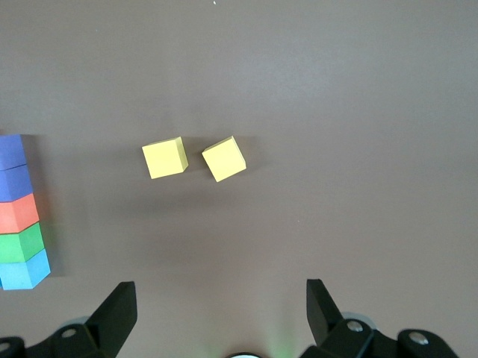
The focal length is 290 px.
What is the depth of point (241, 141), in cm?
57.3
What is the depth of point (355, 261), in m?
0.64
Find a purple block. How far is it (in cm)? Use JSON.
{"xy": [12, 152], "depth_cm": 55.0}
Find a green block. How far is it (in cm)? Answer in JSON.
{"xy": [20, 246], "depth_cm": 56.3}
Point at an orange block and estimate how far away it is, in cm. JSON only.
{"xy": [19, 214], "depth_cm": 56.0}
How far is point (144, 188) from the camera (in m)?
0.59
